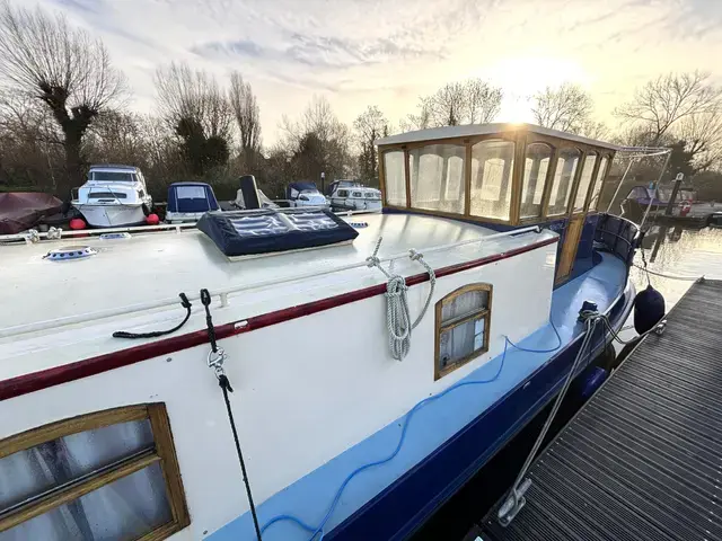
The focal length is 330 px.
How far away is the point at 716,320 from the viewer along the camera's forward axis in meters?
5.41

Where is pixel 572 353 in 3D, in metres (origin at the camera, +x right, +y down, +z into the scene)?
(2.67, 1.05, 4.17)

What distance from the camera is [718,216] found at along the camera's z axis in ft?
69.4

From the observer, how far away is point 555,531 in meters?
2.56

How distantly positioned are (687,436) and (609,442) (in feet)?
2.65

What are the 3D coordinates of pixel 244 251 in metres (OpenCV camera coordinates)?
(-0.97, -0.15, 2.74)

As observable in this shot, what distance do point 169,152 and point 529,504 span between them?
24945mm

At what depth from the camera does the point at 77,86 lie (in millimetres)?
16547

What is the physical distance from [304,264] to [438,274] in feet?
3.63

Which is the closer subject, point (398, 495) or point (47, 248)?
point (398, 495)

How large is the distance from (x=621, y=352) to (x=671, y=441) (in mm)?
3447

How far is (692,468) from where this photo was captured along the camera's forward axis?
9.94 ft

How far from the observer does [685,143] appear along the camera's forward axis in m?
30.0

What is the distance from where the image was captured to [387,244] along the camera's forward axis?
3576 millimetres

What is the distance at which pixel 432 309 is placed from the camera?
279 centimetres

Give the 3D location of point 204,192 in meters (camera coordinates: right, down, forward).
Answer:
(-6.04, -3.03, 12.77)

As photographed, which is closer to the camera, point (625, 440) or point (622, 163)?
point (625, 440)

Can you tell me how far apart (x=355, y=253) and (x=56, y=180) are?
842 inches

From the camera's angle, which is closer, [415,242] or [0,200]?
[415,242]

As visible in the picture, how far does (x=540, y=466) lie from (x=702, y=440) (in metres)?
1.73

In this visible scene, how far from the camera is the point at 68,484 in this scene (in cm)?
145

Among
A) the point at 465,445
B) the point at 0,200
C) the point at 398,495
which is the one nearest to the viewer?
the point at 398,495

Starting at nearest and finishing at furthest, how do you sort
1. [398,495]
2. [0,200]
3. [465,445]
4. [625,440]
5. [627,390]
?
[398,495]
[465,445]
[625,440]
[627,390]
[0,200]
